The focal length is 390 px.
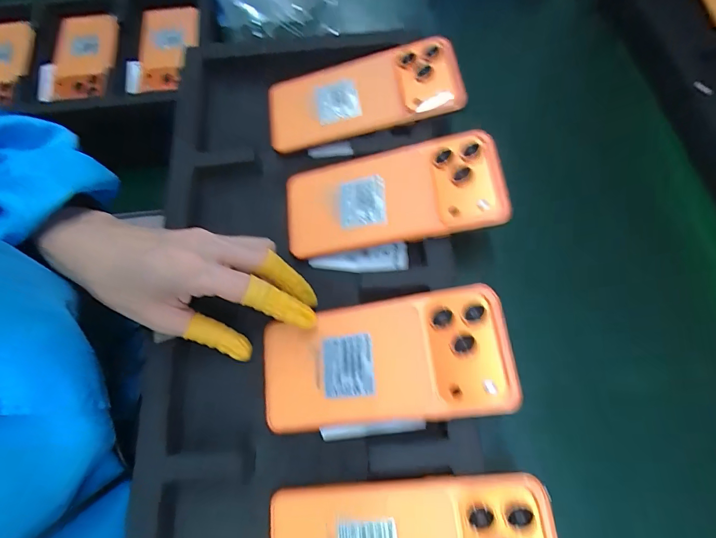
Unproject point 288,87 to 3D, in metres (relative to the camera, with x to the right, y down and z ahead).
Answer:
(-0.063, -0.165, 0.353)

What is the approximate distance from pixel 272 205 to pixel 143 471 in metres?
0.21

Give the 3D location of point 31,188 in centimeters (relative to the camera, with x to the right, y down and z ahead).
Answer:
(-20.1, -5.0, 24.0)

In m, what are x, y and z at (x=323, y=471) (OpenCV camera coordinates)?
(-0.022, 0.133, 0.256)

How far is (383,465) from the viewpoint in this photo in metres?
0.24

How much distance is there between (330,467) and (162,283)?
15.9 centimetres

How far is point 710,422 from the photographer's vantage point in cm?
28.5

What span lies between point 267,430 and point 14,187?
0.22 meters

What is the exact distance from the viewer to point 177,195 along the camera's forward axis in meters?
0.34

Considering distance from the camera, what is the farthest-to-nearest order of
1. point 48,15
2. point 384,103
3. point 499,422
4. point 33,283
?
point 48,15 → point 384,103 → point 499,422 → point 33,283

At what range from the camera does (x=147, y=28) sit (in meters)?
0.52

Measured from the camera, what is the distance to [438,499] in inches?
8.79

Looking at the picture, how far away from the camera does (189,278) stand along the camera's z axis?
0.764 feet

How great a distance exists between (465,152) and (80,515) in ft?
1.16

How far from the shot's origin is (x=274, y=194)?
33.5 cm

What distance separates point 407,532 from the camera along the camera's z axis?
223mm

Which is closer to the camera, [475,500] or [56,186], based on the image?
[475,500]

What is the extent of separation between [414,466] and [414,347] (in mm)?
71

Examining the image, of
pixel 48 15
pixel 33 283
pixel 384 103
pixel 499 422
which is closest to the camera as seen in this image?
pixel 33 283

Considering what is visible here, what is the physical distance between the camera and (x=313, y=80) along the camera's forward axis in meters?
0.35

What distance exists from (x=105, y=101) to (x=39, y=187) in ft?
1.01

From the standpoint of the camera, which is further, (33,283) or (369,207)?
(369,207)
